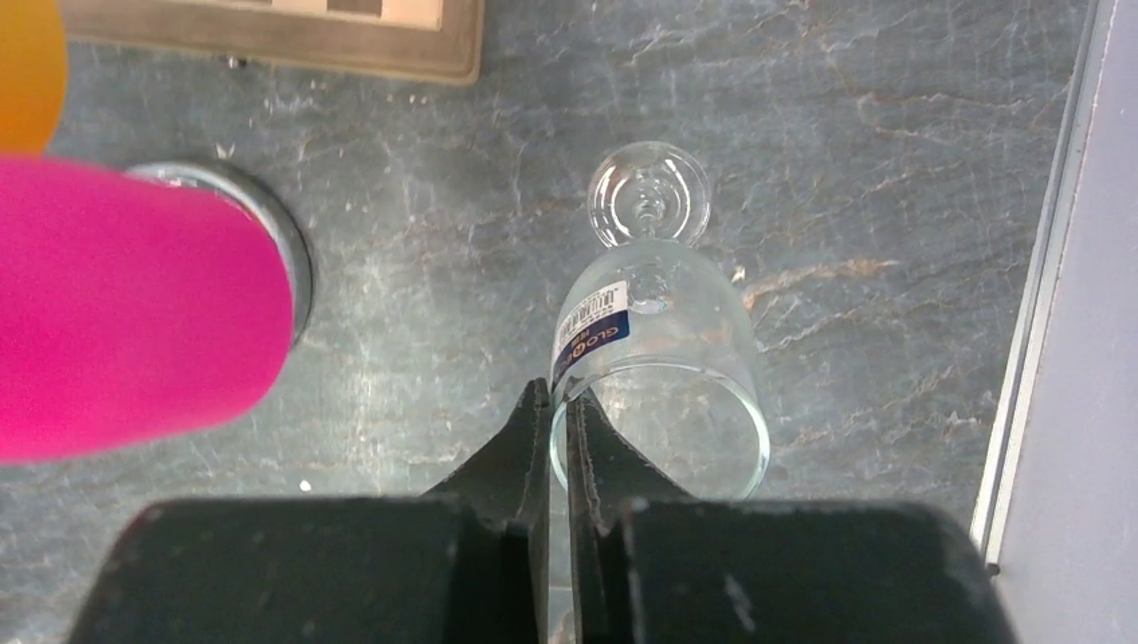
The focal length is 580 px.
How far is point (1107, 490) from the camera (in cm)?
35.6
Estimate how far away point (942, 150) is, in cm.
35.4
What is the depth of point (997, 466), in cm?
39.2
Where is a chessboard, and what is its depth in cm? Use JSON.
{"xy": [404, 39], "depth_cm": 32.2}
